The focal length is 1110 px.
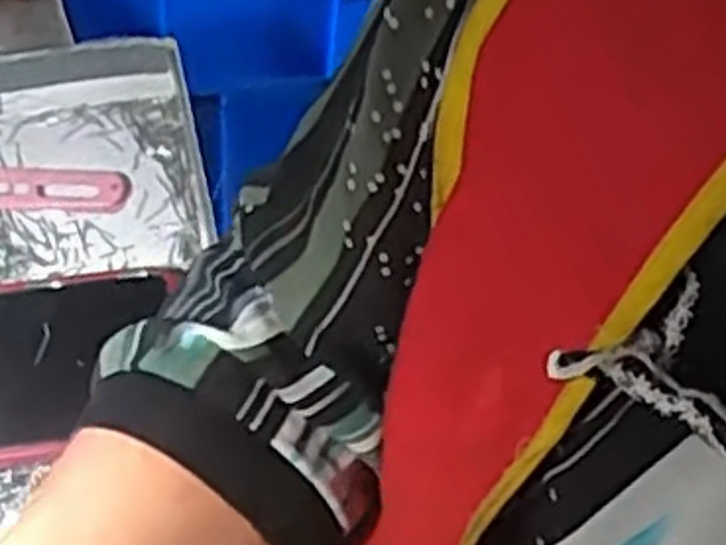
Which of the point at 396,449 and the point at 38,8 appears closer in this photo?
the point at 396,449

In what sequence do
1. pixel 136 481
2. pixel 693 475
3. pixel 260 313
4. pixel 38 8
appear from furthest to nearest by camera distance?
pixel 38 8
pixel 260 313
pixel 136 481
pixel 693 475

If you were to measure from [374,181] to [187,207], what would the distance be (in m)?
0.233

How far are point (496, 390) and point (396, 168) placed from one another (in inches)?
2.26

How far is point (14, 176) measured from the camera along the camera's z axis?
48.4 centimetres

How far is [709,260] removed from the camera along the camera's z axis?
0.199 metres

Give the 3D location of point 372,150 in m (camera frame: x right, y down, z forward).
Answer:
(0.002, -0.029, 0.268)

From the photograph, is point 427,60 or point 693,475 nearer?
point 693,475

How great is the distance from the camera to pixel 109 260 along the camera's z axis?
0.470 metres

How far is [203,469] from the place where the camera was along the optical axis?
0.984 feet

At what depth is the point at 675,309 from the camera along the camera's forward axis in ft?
0.690

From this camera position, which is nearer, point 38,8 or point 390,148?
point 390,148

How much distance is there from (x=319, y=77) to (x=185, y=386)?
0.485 meters

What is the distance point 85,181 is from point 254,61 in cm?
27.9

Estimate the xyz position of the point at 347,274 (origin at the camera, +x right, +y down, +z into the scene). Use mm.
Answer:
(-5, 1, 285)

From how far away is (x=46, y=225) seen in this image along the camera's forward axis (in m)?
0.474

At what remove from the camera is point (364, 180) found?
0.893 feet

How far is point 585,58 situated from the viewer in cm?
22.1

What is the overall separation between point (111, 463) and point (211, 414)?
31 millimetres

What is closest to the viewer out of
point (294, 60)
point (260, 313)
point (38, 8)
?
point (260, 313)

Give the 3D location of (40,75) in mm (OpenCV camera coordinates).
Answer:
(-148, -91, 498)

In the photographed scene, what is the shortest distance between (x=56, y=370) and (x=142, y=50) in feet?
0.525

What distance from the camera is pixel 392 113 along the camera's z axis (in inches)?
10.37
